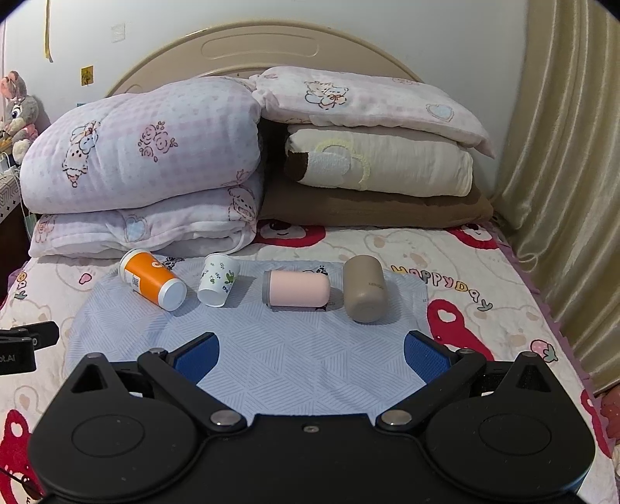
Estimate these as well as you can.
1. Compare point (293, 347) with point (329, 262): which one is closer to the camera?
Point (293, 347).
2. Point (275, 218) and point (253, 393): which is further from the camera?
Point (275, 218).
3. depth of the pale blue quilted mat at (248, 361)
About 16.7 in.
4. Which lies at the greater depth: point (272, 92) or point (284, 50)?
Point (284, 50).
5. How far from the camera would you say point (270, 189) is?
About 27.7 in.
